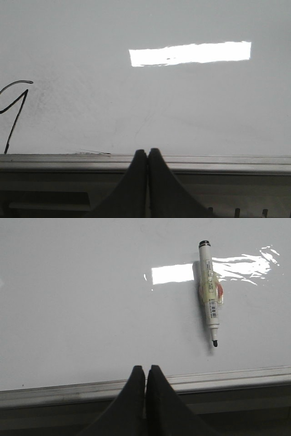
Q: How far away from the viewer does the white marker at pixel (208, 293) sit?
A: 0.279 meters from the camera.
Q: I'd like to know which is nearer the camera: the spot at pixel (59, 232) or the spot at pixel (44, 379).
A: the spot at pixel (44, 379)
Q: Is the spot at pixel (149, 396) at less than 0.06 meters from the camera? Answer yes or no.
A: no
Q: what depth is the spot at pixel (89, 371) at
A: Looks like 0.276 meters.
